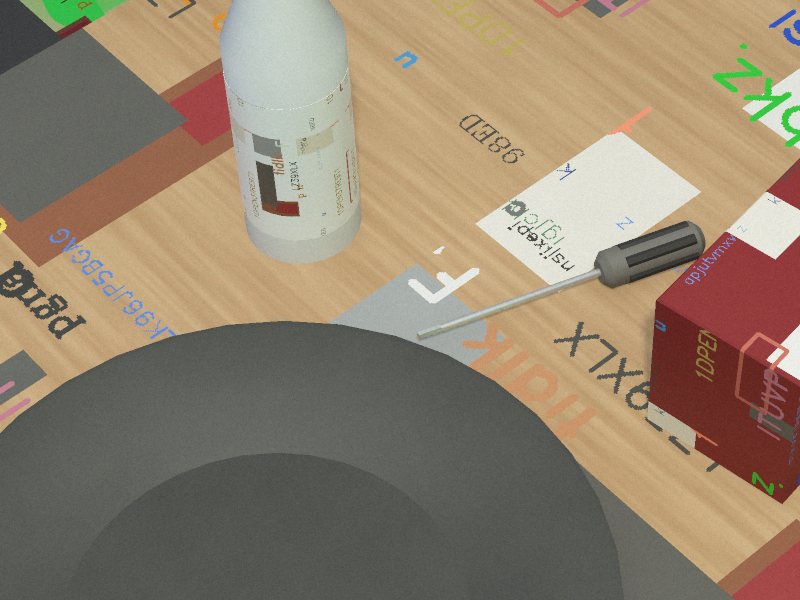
At what distance from the camera does the screwdriver at column 612, row 267 appear?
[A] 0.888 m
[B] 0.461 m
=> A
Camera-to-surface at column 290, row 97 range?
[A] 1.481 m
[B] 0.842 m
=> B
What's the camera's distance to the surface at column 262, row 467?
[A] 1.459 m
[B] 0.845 m
[C] 2.518 m
=> B
Is the camera closer to the surface at column 213, row 86 than to the surface at column 607, row 587?
[A] Yes
[B] No
=> B
Less than 0.4 m from the camera: is that where the surface at column 81, row 107 is?
[A] No
[B] Yes
=> A
I need to know if the surface at column 291, row 575 is closer than 1 m to the camera.
[A] No
[B] Yes
=> B
What is the Euclidean distance between the surface at column 291, row 575 and the screwdriver at column 612, row 267?
[A] 0.189 m
[B] 0.896 m
[C] 0.412 m
[D] 1.949 m
=> A
